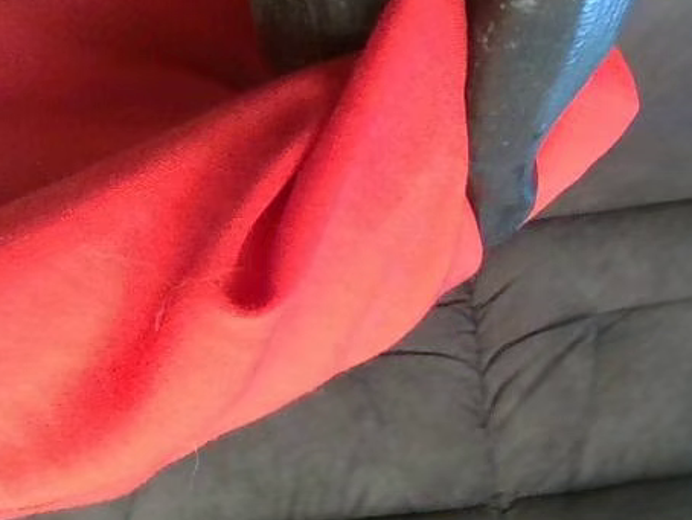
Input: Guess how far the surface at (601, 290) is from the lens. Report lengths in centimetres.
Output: 72.5 centimeters
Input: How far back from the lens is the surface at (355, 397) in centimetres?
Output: 72.3 centimeters
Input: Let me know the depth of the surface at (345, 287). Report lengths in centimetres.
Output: 6.2 centimeters
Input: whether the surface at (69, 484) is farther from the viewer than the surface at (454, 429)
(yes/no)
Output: no
